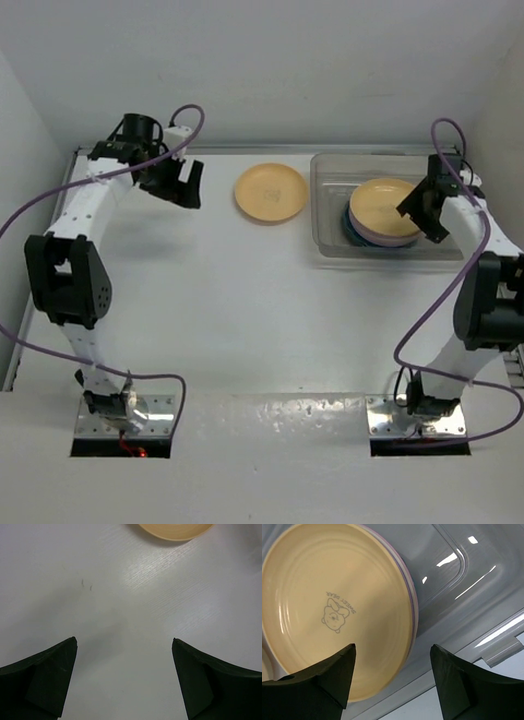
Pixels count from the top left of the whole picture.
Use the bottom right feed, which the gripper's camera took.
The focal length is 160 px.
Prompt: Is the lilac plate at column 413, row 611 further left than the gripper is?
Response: No

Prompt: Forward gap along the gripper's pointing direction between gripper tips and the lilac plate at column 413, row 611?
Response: Around 29 mm

